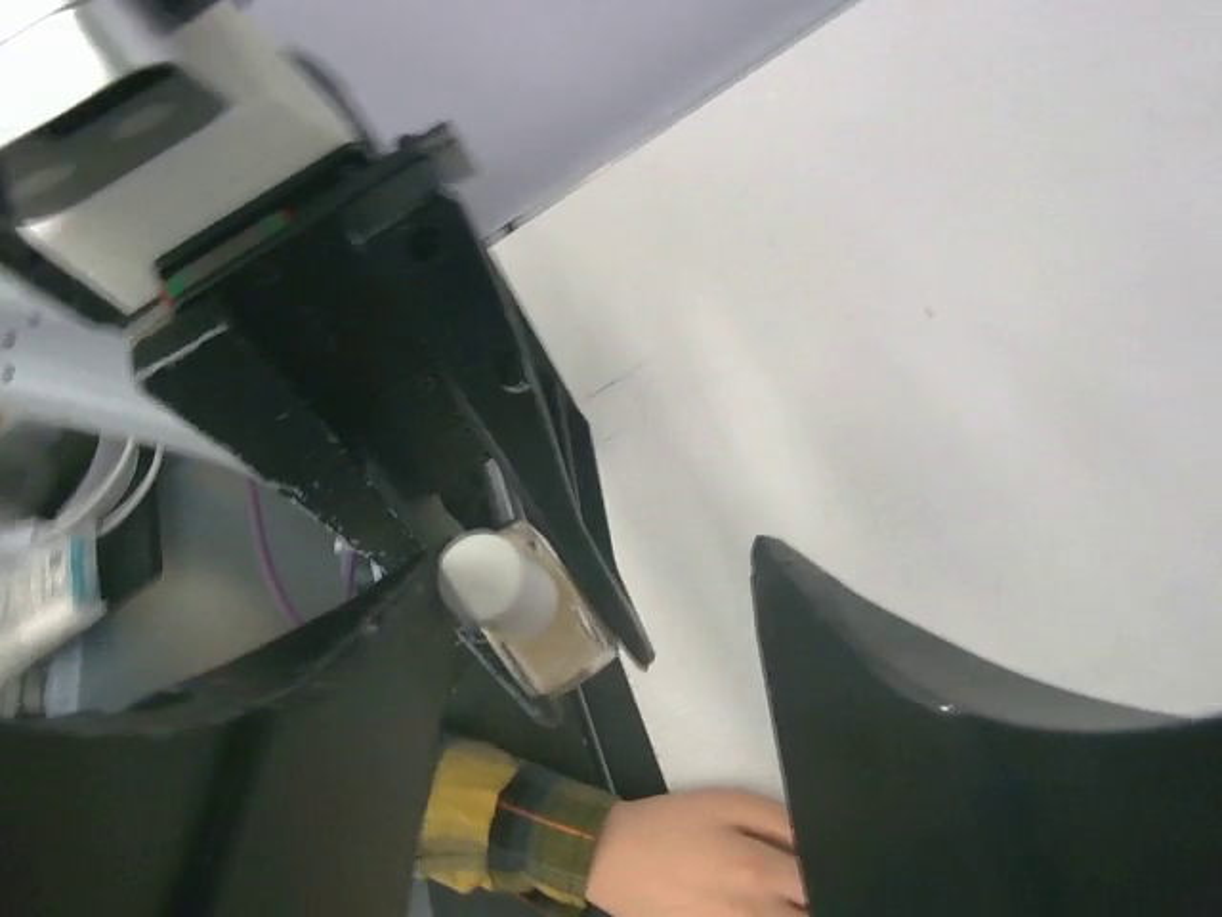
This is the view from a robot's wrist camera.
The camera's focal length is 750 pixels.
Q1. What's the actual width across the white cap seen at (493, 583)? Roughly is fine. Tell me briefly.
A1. 2 centimetres wide.

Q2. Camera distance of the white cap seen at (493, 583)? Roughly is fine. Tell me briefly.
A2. Approximately 15 centimetres.

